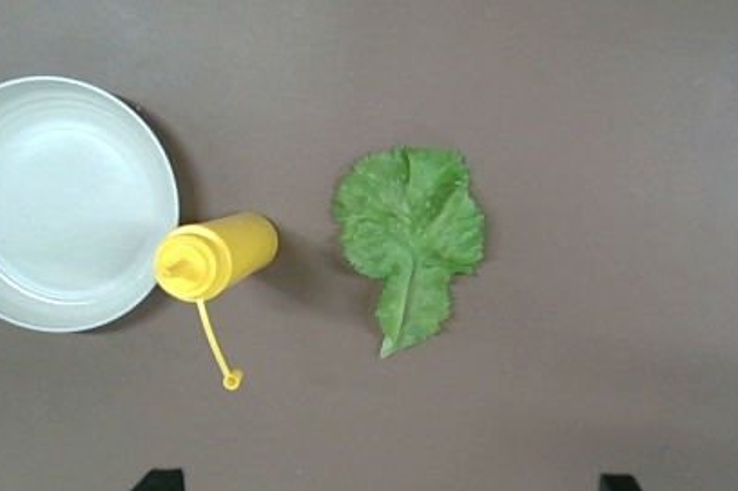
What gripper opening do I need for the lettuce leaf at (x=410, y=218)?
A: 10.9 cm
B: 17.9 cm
A
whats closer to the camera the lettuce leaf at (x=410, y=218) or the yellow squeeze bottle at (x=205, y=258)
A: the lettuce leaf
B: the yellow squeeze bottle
B
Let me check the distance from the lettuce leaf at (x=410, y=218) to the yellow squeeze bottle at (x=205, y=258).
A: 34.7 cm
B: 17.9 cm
B
